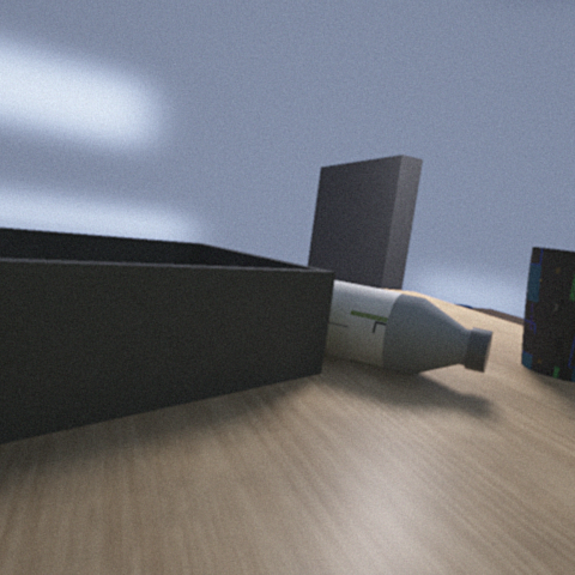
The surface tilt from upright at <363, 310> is 31°.
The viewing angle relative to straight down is 82°.
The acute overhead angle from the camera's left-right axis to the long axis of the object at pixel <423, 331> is 30°.
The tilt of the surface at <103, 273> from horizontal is 90°.
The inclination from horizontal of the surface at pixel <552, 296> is 86°.
